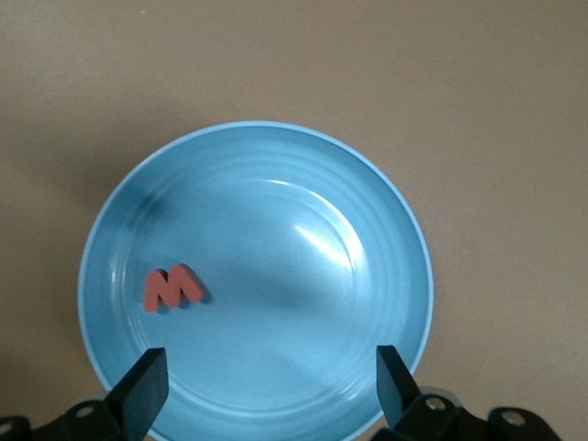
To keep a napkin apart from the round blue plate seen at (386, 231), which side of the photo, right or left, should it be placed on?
left
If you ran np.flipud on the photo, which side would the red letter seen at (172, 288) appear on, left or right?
left
